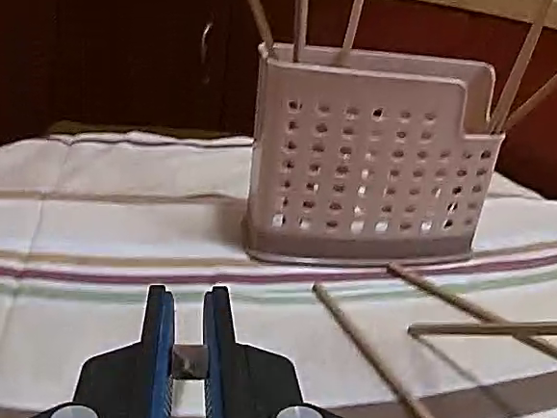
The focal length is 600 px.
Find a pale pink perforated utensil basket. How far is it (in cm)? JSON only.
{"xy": [372, 157], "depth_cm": 38.9}
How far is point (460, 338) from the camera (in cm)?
34.4
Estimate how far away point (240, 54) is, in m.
0.92
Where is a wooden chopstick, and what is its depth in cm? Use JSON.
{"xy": [420, 283], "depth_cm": 39.5}
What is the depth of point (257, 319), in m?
0.36
